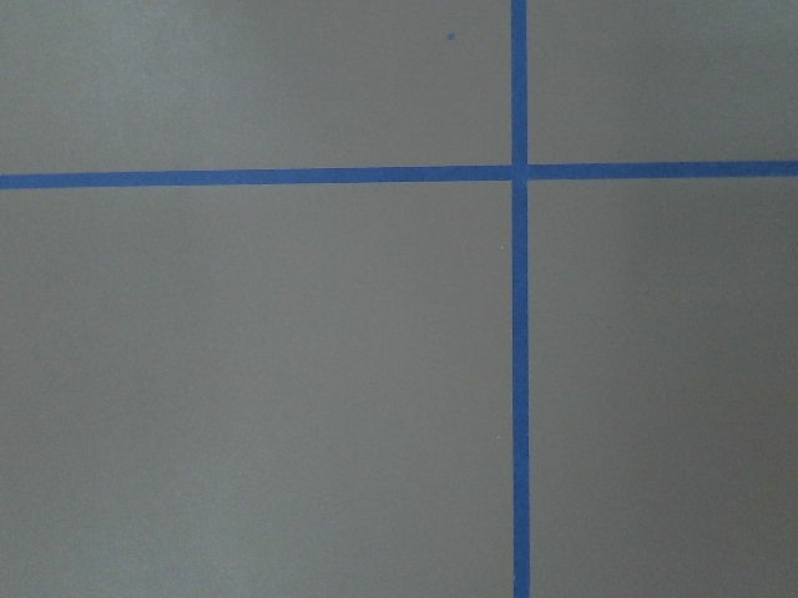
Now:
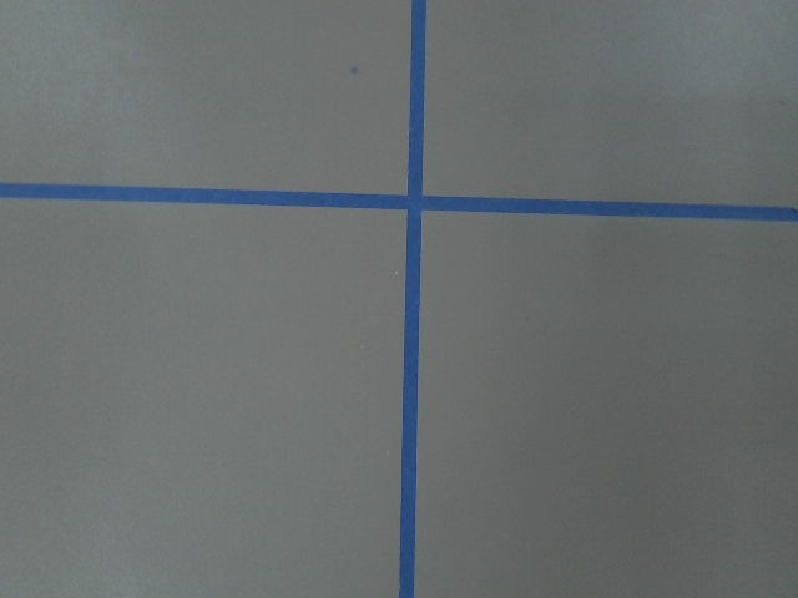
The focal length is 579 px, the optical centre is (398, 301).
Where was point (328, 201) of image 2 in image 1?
[428, 175]
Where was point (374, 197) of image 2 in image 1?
[476, 169]
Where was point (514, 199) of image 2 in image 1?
[629, 164]
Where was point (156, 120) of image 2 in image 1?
[251, 101]
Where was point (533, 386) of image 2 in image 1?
[655, 366]
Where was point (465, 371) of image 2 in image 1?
[579, 351]
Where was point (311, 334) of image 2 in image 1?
[413, 315]
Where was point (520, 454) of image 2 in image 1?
[642, 439]
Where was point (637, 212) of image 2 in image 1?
[770, 171]
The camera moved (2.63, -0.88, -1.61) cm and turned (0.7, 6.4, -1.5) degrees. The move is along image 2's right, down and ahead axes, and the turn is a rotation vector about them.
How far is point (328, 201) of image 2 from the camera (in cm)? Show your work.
Same point in image 1: (428, 175)
Lens distortion: small
Corrected for the turn = (428, 175) rotated by (-0.7, -6.4, 1.5) degrees = (366, 182)
Parallax in x = 366 - 328 = 38 px
Pixels from centre = 366 - 398 = -32 px
Depth = (focal length × move right - pixels from centre × move ahead) / parallax = (579 × 2.63 - (-32) × (-1.61)) / 38 = (1522.77 - 51.52) / 38 = 1471.25 / 38 = 38.7 cm
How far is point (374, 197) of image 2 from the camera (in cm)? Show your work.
Same point in image 1: (476, 169)
Lens distortion: small
Corrected for the turn = (476, 169) rotated by (-0.7, -6.4, 1.5) degrees = (414, 179)
Parallax in x = 414 - 374 = 40 px
Pixels from centre = 414 - 398 = 16 px
Depth = (focal length × move right - pixels from centre × move ahead) / parallax = (579 × 2.63 - 16 × (-1.61)) / 40 = (1522.77 - (-25.76)) / 40 = 1548.53 / 40 = 38.7 cm
